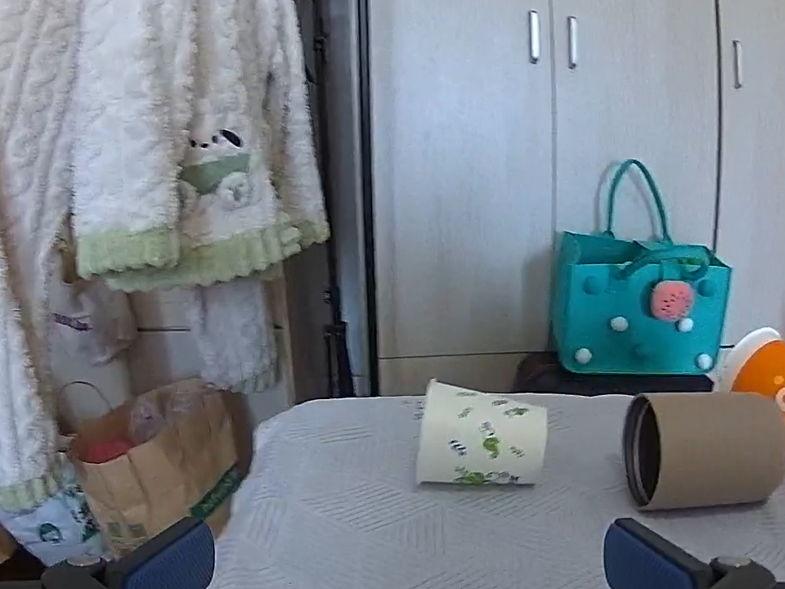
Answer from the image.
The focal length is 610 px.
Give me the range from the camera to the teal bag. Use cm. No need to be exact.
approx. 92 cm
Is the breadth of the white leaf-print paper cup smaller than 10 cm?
yes
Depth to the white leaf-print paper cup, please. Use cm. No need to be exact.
approx. 38 cm
